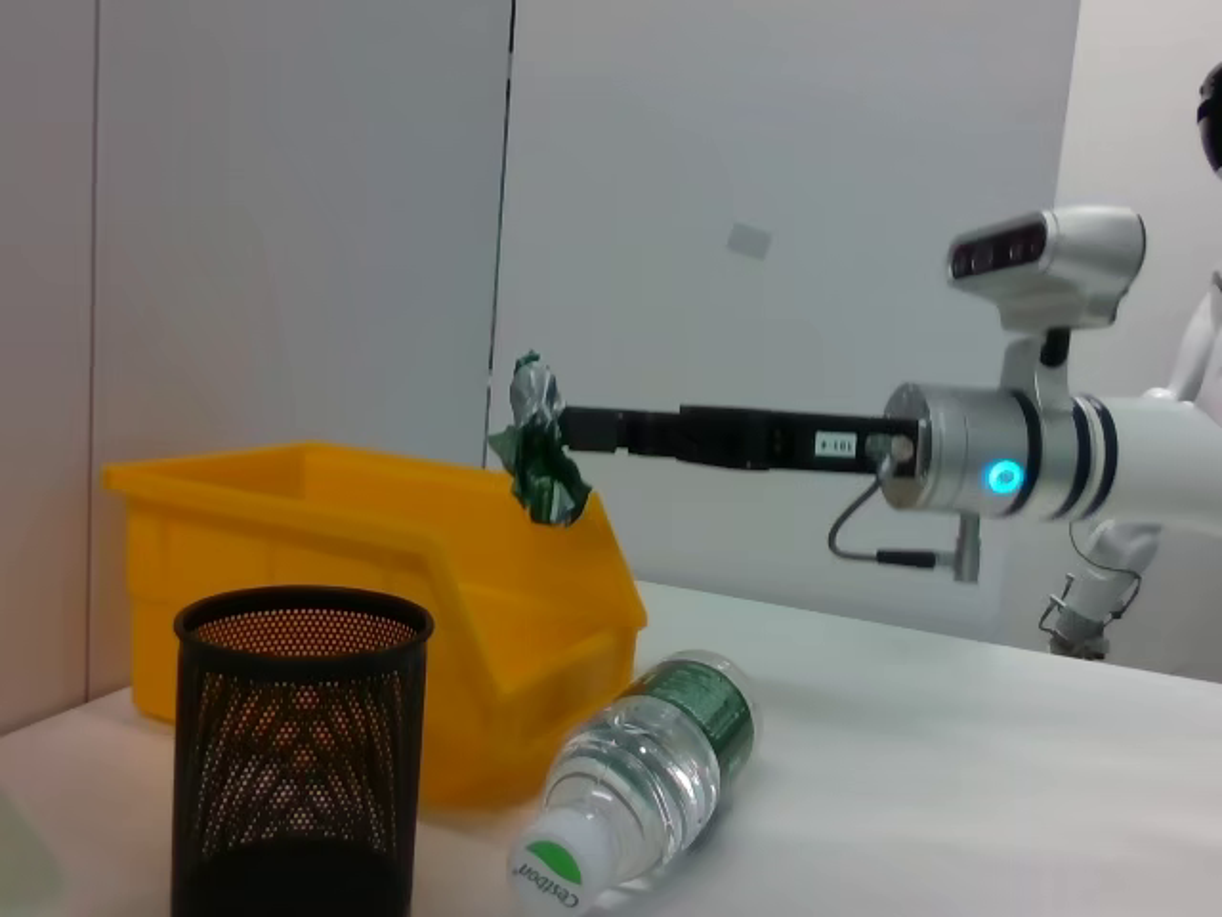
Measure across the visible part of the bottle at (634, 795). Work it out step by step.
Physical size ≈ 5.8 cm
Endpoints: (578, 731), (684, 852)
Size in pixels = √((684 - 578)² + (852 - 731)²) = 161 px
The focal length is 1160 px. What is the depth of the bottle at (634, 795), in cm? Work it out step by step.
Distance from the camera = focal length · physical size / size in pixels = 1160 · 5.8 / 161 = 41.8 cm
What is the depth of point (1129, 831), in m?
0.521
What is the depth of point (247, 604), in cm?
41.1
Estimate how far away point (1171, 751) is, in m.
0.626
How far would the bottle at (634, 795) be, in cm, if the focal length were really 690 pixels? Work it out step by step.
Distance from the camera = focal length · physical size / size in pixels = 690 · 5.8 / 161 = 24.9 cm
